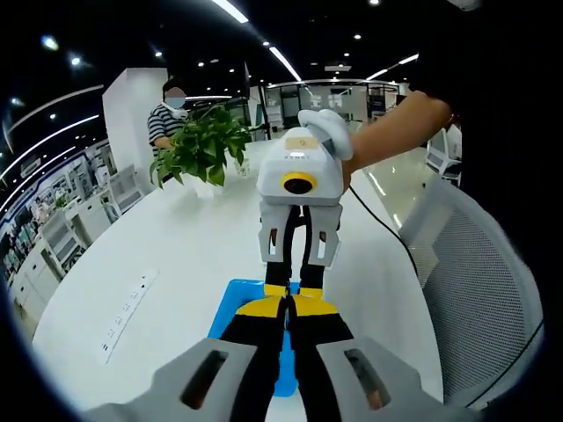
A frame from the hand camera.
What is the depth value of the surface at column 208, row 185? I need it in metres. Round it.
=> About 0.67m
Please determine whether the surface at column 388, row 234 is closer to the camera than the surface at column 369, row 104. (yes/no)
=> Yes
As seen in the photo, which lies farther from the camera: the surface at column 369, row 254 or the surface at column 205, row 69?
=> The surface at column 205, row 69
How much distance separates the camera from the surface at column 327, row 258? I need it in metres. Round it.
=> About 0.17m
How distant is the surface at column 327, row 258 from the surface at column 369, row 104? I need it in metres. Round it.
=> About 6.55m
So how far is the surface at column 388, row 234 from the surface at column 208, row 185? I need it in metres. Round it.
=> About 0.63m
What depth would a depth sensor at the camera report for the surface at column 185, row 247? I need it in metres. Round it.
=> About 0.44m
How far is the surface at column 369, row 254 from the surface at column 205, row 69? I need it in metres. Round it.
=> About 4.97m
